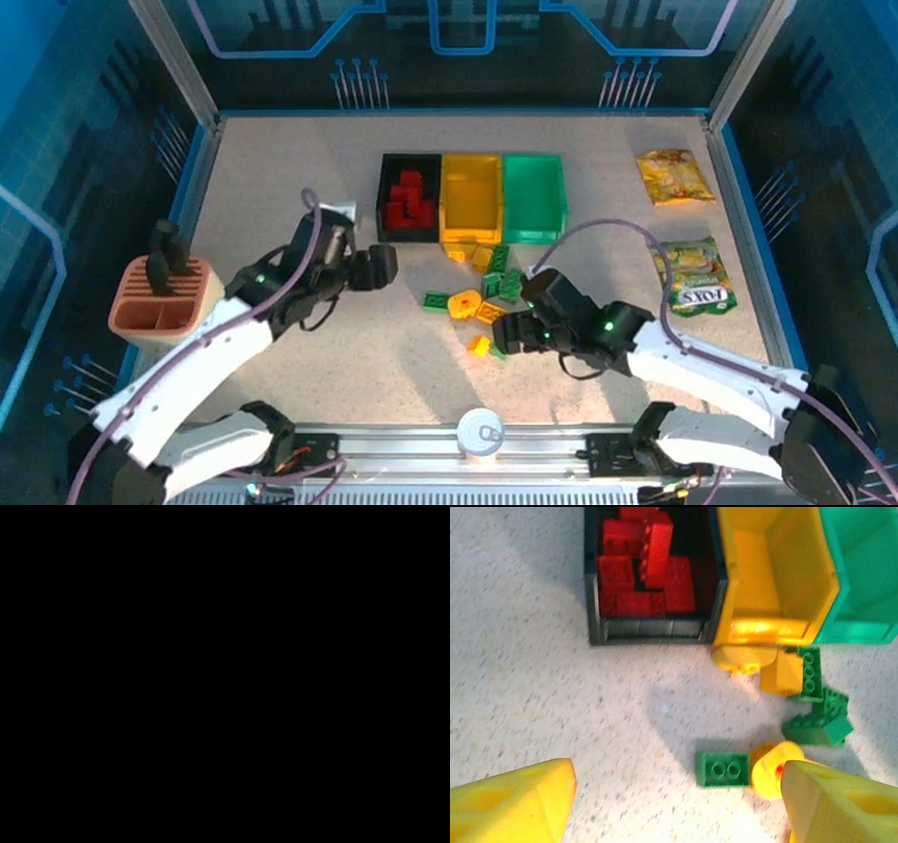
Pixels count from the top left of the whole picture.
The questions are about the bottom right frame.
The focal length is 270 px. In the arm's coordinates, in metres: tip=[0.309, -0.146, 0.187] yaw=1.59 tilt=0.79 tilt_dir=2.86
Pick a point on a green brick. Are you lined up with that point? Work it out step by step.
Green brick: at (723, 768)
Where the gripper would land if it went straight down: (624, 759)
Gap right in the picture: about 0.091 m
Gap up in the picture: about -0.007 m
Picture right, in the arm's axes = (cos(yaw), sin(yaw)) = (cos(1.59), sin(1.59)) = (-0.019, 1.000)
Picture up, in the arm's axes = (-sin(yaw), cos(yaw)) = (-1.000, -0.019)
Move = gap right * picture right + gap up * picture up = 0.091 * (-0.019, 1.000) + (-0.007) * (-1.000, -0.019) = (0.005, 0.091) m
New position = tip + move = (0.309, -0.146) + (0.005, 0.091) = (0.314, -0.055) m
Distance to move = sqrt(0.005^2 + 0.091^2) = 0.091 m
Lined up (within 0.02 m)? 0.091 >= 0.02, so no
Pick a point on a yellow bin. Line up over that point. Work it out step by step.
Yellow bin: at (779, 577)
Where the gripper would land if it went straight down: (624, 759)
Gap right in the picture: about 0.178 m
Gap up in the picture: about 0.220 m
Picture right, in the arm's axes = (cos(yaw), sin(yaw)) = (cos(1.59), sin(1.59)) = (-0.019, 1.000)
Picture up, in the arm's axes = (-sin(yaw), cos(yaw)) = (-1.000, -0.019)
Move = gap right * picture right + gap up * picture up = 0.178 * (-0.019, 1.000) + 0.220 * (-1.000, -0.019) = (-0.223, 0.174) m
New position = tip + move = (0.309, -0.146) + (-0.223, 0.174) = (0.086, 0.028) m
Distance to move = sqrt((-0.223)^2 + 0.174^2) = 0.283 m
Lined up already (within 0.02 m)? 0.283 >= 0.02, so no
